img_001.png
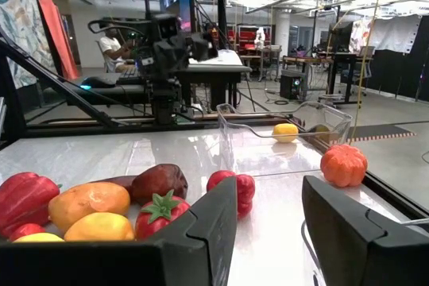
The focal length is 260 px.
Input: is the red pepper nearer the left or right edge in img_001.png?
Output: left
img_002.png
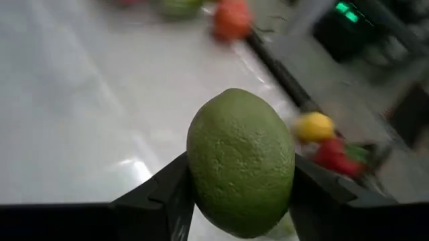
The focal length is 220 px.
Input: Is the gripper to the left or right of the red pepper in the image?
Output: left
